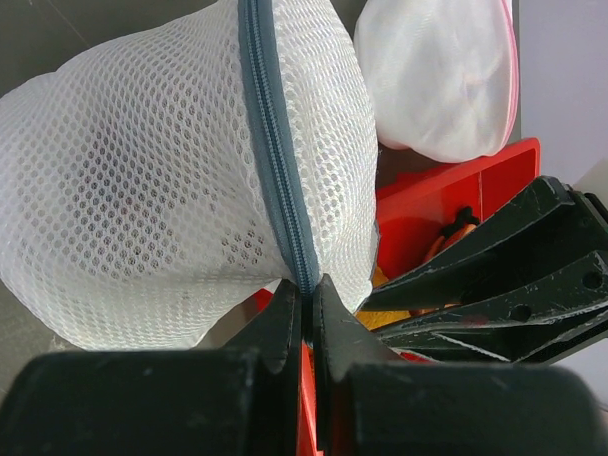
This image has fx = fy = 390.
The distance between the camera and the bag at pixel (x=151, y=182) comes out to 14 cm.
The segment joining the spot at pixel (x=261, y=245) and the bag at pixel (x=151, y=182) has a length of 5 cm.
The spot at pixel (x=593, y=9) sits 57 cm from the camera.
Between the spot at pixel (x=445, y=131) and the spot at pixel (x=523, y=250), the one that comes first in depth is the spot at pixel (x=523, y=250).
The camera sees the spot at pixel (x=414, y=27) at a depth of 35 cm.
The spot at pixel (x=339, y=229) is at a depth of 13 cm.
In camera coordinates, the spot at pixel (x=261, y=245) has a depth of 13 cm.
